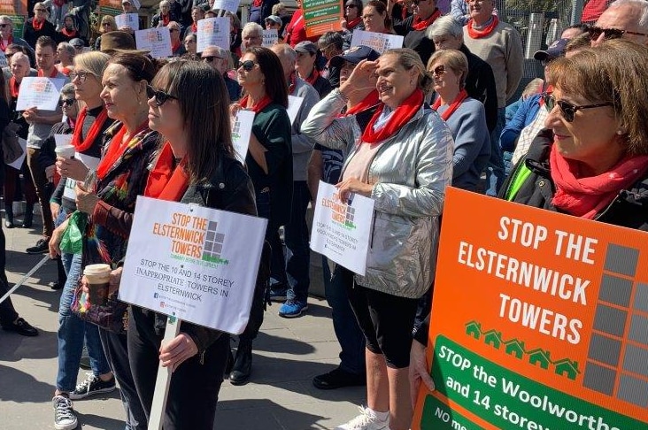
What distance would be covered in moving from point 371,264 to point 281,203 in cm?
177

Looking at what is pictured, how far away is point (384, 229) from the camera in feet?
10.7

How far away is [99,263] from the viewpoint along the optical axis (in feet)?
10.4

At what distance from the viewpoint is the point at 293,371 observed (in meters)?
4.70

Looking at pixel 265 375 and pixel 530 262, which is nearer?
pixel 530 262

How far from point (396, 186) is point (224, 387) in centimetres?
200

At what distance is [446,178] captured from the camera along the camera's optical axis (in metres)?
3.25

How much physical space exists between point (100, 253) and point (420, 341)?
1.58m

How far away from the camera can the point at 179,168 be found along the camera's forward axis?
2.68 m

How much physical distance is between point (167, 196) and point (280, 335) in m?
2.85

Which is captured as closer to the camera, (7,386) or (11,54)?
(7,386)

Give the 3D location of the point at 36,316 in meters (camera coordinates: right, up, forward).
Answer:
(-2.35, -0.83, 5.67)

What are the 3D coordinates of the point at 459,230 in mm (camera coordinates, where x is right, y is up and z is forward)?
(383, -44, 1954)

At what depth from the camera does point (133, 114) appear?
3.33 m

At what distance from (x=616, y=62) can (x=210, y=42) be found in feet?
25.1

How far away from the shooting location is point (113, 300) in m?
2.93

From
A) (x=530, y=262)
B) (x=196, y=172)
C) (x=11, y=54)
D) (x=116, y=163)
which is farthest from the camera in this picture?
(x=11, y=54)

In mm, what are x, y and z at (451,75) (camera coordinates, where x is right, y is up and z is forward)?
(785, 856, 4254)

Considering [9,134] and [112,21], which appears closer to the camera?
[9,134]

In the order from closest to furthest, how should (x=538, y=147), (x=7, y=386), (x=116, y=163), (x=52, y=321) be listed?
(x=538, y=147) < (x=116, y=163) < (x=7, y=386) < (x=52, y=321)

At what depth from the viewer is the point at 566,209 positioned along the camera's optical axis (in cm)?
188

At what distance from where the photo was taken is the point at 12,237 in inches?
317

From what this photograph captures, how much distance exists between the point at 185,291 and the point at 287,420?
1938mm
